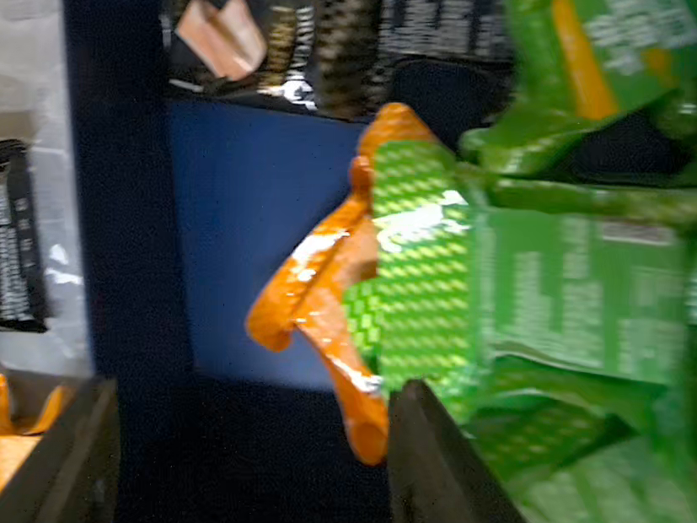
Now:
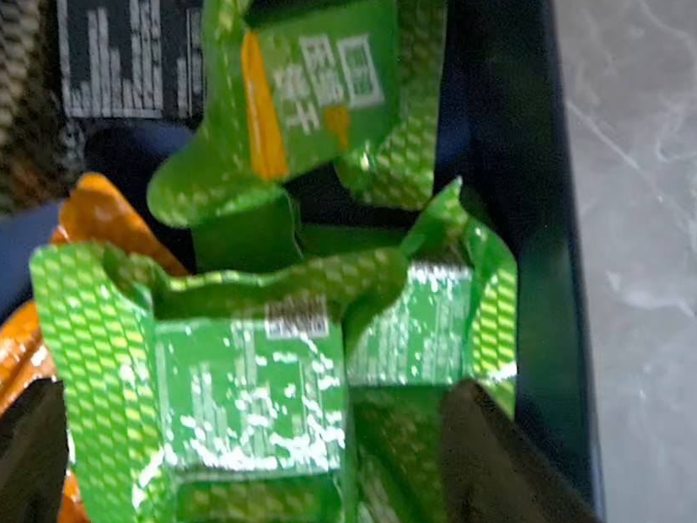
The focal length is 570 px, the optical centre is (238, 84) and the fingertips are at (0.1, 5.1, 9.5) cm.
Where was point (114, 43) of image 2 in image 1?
out of view
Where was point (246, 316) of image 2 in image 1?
[579, 217]
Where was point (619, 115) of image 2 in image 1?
out of view
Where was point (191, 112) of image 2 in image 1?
[492, 58]
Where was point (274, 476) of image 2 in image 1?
[594, 372]
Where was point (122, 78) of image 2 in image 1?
[434, 26]
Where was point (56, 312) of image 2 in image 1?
[391, 195]
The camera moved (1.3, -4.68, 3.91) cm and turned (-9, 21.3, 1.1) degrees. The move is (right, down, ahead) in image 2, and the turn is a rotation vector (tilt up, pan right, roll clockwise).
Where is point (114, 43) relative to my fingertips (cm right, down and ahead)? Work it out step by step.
In image 1: out of view, so can't triangulate
Depth ≈ 14.0 cm
Right of the camera = (x - centre x) · depth / focal length = (114 - 238) · 14.0 / 570 = -3.0 cm
Down from the camera = (y - centre y) · depth / focal length = (43 - 84) · 14.0 / 570 = -1.0 cm
Offset = (right, down, depth) - fingertips = (-3.0, -1.0, 14.0) - (0.1, 5.1, 9.5) = (-3.1, -6.1, 4.5) cm
Between the fingers? no
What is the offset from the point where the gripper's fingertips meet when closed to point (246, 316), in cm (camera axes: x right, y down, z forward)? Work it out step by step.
In image 1: (579, 217)
Lens distortion: small
With the camera's turn undone = (579, 217) rotated by (9, -21.3, -1.1) degrees = (331, 110)
Parallax in y = 110 - 316 = -206 px
Pixels from centre = 110 - 84 = 26 px
Depth = (focal length · move down - pixels from centre · move ahead) / parallax = (570 · (-4.68) - 26 · 3.91) / (-206) = (-2667.6 - 101.66) / (-206) = -2769.26 / (-206) = 13.4 cm
Right of the camera ≈ 0.2 cm
Down from the camera ≈ 5.1 cm
Offset = (right, down, depth) - fingertips = (0.2, 5.1, 13.4) - (0.1, 5.1, 9.5) = (0.1, 0.0, 3.9) cm
Between the fingers? no
